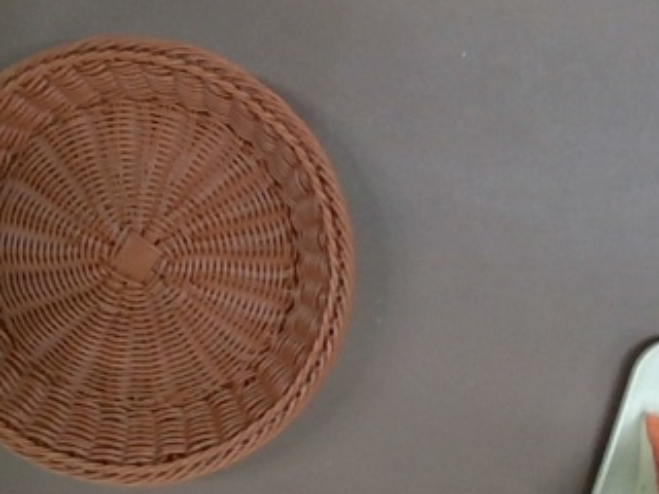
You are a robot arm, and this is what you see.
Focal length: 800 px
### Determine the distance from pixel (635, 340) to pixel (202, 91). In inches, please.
Somewhere around 14.0 inches.

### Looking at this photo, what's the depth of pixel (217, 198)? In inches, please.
Looks like 21.3 inches.

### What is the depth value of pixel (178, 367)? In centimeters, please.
55.9 centimeters or so.

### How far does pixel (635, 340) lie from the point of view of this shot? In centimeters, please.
The camera is 58.6 centimeters from pixel (635, 340).

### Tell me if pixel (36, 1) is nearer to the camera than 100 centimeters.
Yep

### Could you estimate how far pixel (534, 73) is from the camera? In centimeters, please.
Roughly 55.7 centimeters.

